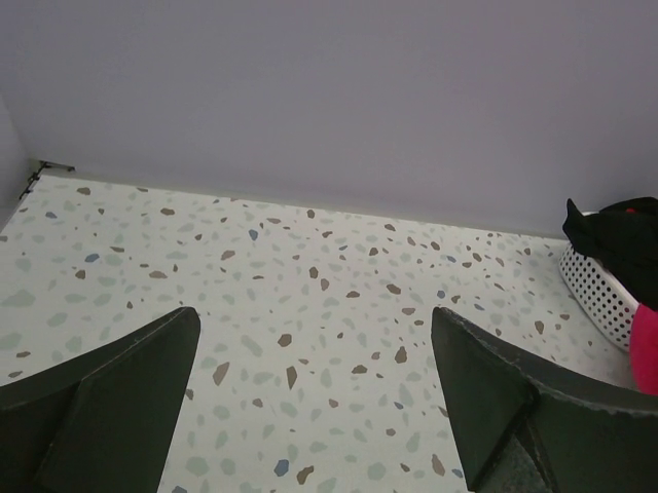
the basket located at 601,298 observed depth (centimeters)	56.1
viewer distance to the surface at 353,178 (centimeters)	63.7
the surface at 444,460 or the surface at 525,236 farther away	surface at 525,236
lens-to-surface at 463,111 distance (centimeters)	56.8
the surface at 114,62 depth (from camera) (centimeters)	49.0
